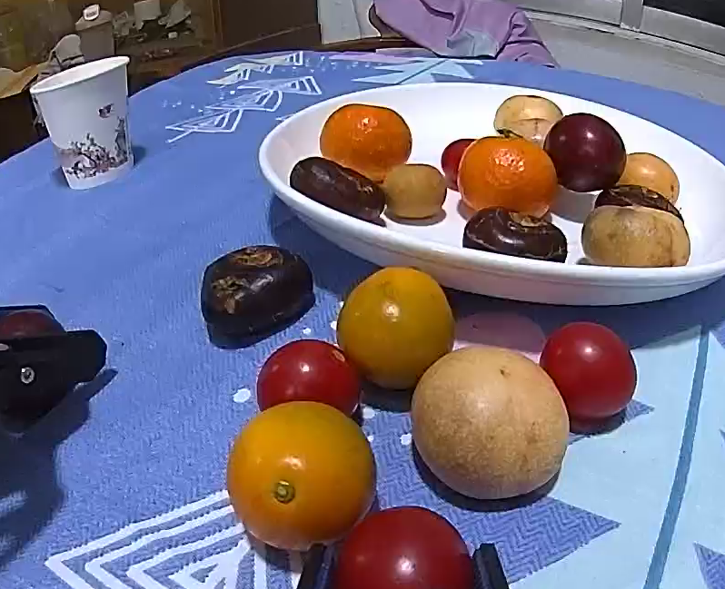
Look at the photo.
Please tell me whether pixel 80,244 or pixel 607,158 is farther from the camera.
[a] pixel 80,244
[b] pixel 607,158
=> a
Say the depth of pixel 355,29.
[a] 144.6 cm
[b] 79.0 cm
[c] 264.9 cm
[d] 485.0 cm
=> a
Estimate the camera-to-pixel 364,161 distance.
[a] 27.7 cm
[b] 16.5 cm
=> a
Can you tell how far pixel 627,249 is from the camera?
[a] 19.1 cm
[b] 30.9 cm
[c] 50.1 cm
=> a
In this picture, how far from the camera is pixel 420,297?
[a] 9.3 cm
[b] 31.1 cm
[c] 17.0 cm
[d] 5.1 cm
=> c
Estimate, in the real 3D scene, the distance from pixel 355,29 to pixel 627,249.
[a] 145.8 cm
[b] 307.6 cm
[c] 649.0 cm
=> a
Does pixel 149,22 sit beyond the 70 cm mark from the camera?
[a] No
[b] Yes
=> b
